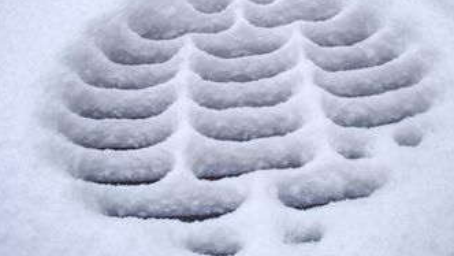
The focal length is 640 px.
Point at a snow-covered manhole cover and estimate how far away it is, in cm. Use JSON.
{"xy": [237, 101], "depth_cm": 100.4}
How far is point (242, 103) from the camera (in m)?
1.004
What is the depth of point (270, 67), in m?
1.041
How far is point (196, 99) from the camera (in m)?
1.002
